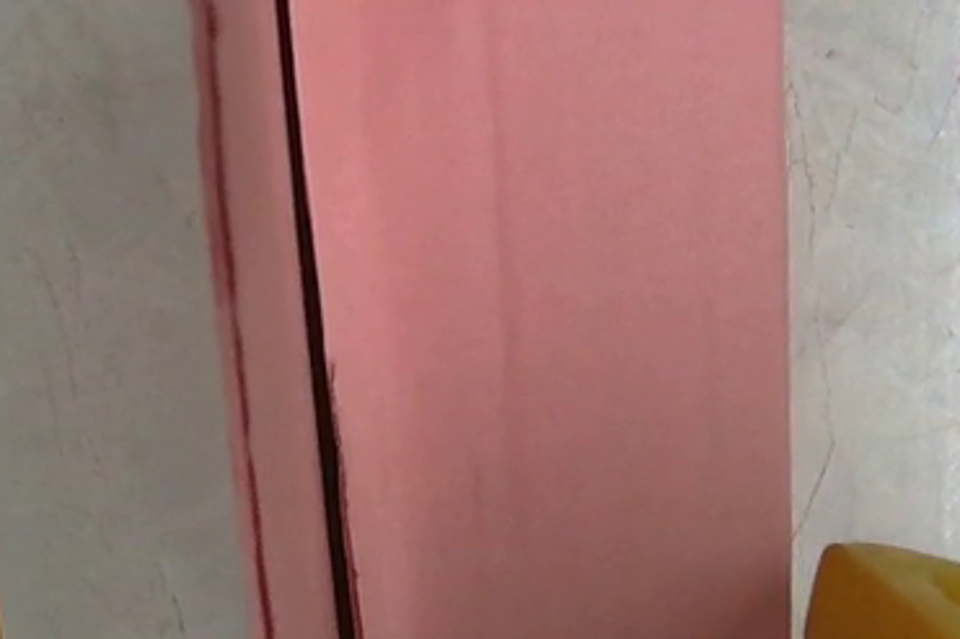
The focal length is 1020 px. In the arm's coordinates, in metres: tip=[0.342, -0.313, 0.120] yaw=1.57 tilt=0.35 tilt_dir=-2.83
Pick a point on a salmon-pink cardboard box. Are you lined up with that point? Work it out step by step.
Salmon-pink cardboard box: pixel (536, 247)
Where the gripper would land: (400, 604)
Offset right in the picture ≈ 0.012 m
Offset up in the picture ≈ 0.034 m
Picture right, in the arm's axes = (cos(yaw), sin(yaw)) = (cos(1.57), sin(1.57)) = (0.001, 1.000)
Picture up, in the arm's axes = (-sin(yaw), cos(yaw)) = (-1.000, 0.001)
Move = offset right × picture right + offset up × picture up = 0.012 × (0.001, 1.000) + 0.034 × (-1.000, 0.001) = (-0.034, 0.012) m
Goal = tip + move = (0.342, -0.313) + (-0.034, 0.012) = (0.308, -0.301) m
Length of the move = √((-0.034)² + 0.012²) = 0.036 m
Lined up (within 0.02 m)? 0.036 ≥ 0.02, so no
